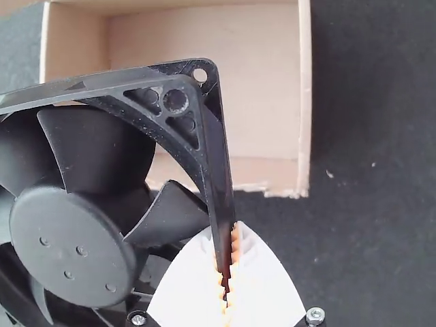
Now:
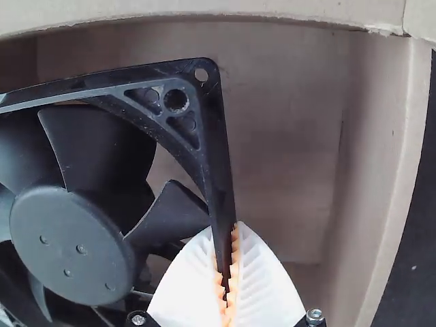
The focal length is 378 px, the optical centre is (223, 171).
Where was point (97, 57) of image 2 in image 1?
[150, 30]
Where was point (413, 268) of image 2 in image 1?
[373, 167]
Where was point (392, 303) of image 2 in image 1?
[363, 202]
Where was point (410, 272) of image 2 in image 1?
[371, 171]
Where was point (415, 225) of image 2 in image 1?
[366, 129]
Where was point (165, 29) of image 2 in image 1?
[193, 12]
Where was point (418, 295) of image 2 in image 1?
[384, 195]
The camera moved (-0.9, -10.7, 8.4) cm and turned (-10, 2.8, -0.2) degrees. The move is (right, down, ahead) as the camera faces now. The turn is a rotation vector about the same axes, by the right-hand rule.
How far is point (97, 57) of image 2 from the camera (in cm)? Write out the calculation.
In image 1: (150, 30)
Lens distortion: too large to triangulate
Estimated depth: about 17.7 cm
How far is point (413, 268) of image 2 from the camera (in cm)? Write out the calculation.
In image 1: (373, 167)
Lens distortion: too large to triangulate
Estimated depth: about 18.7 cm
